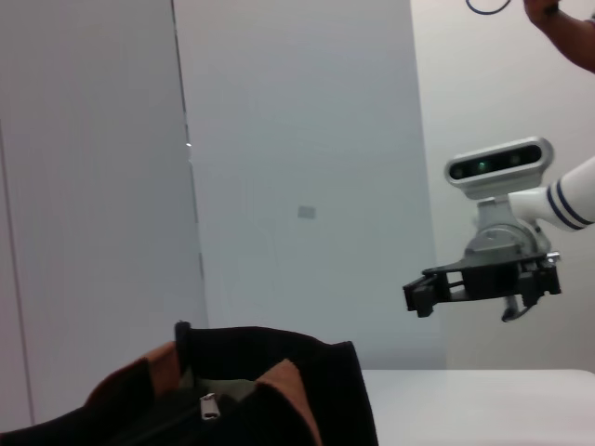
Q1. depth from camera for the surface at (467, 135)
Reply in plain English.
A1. 1.726 m, roughly.

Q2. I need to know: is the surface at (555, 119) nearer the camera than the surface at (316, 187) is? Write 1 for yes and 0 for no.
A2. 0

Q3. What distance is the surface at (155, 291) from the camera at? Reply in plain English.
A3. 0.757 m, roughly.

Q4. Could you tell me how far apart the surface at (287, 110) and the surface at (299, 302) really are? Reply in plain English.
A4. Roughly 0.289 m.

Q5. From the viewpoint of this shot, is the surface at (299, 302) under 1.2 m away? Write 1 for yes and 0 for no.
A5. 1

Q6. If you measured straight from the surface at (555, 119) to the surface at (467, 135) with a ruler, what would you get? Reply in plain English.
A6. They're about 0.243 m apart.

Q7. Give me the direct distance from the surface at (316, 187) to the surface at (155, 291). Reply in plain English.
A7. About 0.273 m apart.

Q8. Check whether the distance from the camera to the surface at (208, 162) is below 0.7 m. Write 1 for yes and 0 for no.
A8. 0

